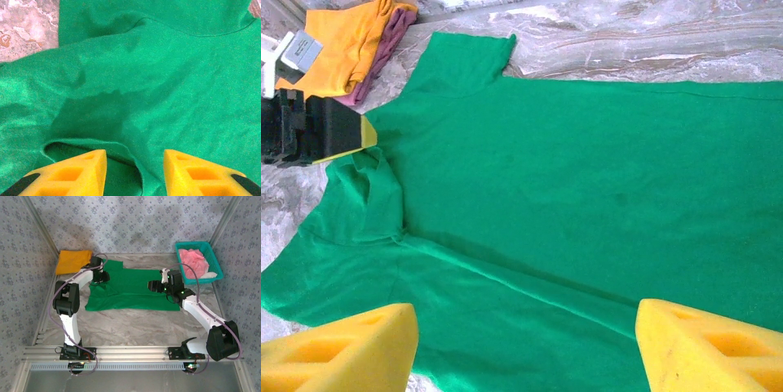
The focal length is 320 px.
Of the two, the purplish cloth @ (x=395, y=29) and the spot at pixel (x=646, y=264), the farther is the purplish cloth @ (x=395, y=29).
The spot at pixel (x=535, y=169) lies at a distance from the purplish cloth @ (x=395, y=29) of about 404 millimeters.
The 3D distance between the spot at pixel (x=375, y=88) and the spot at pixel (x=458, y=43) comes to 159 millimeters.
From the look of it, the spot at pixel (x=551, y=190) is 306 millimeters from the camera.
